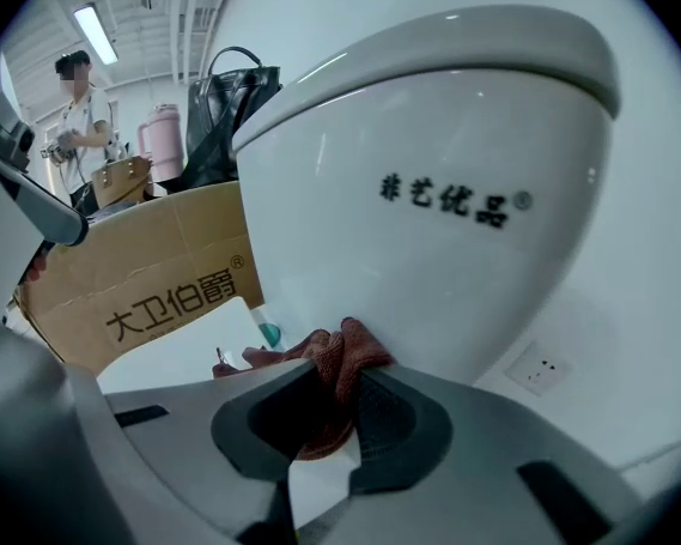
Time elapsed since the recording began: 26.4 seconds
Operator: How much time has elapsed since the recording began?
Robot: 26.4 seconds
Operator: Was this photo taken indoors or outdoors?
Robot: Indoors
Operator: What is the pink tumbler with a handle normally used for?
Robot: It is used for holding and carrying drinks.
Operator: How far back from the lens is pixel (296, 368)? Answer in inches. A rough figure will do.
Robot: 4in
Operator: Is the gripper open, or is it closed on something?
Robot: The gripper is closed on a reddish-brown cloth.
